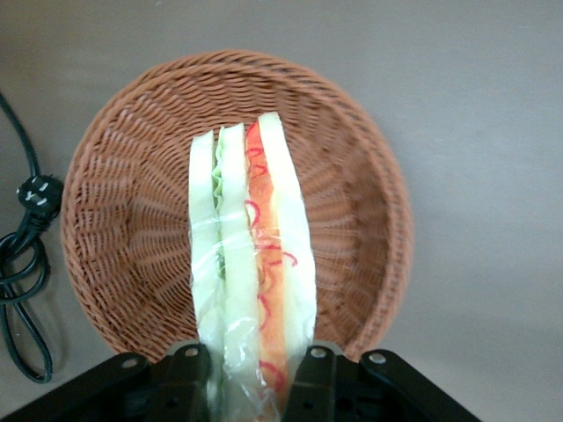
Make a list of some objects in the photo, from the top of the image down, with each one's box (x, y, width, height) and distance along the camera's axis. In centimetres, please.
- brown wicker basket: [62, 50, 351, 311]; 32.9 cm
- black power cable: [0, 92, 63, 291]; 32.6 cm

